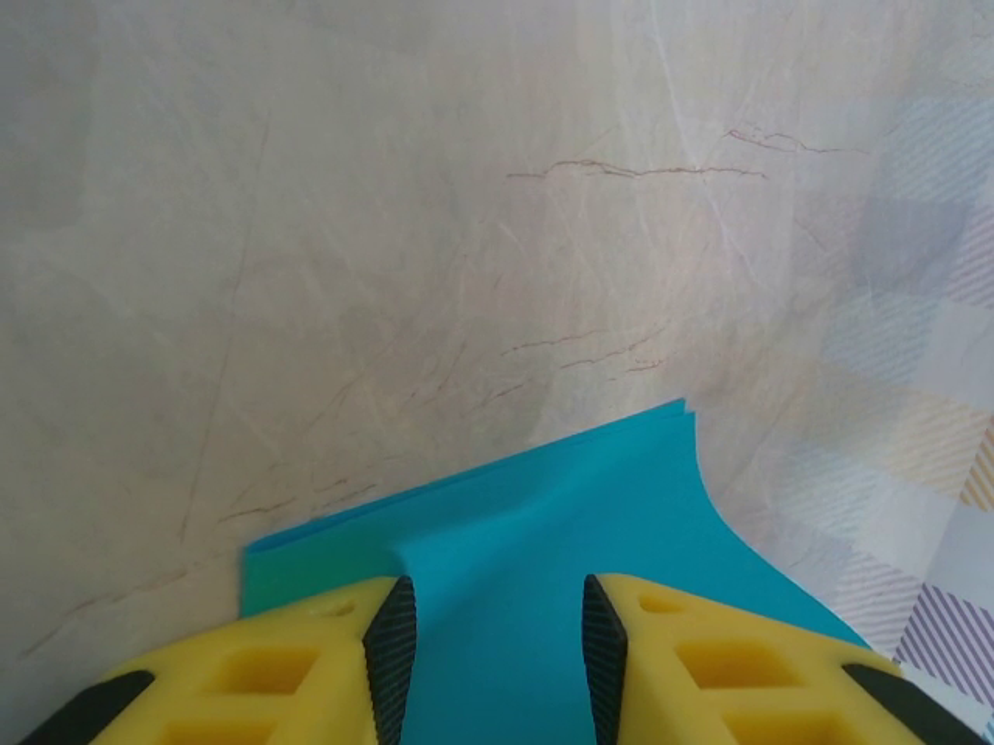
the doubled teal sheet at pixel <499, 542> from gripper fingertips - 0.4 in.
